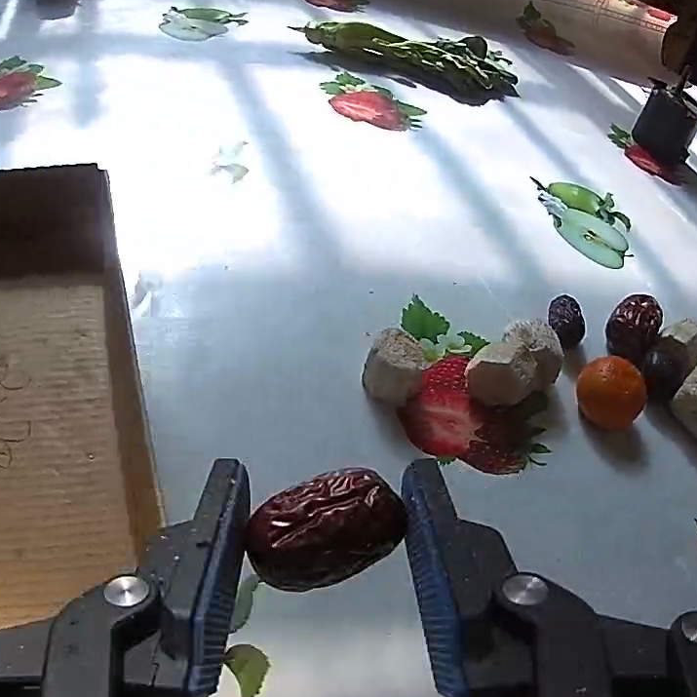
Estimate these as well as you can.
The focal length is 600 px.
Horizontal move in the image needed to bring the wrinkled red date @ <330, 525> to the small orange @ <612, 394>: right.
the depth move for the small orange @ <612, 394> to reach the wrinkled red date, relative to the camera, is closer
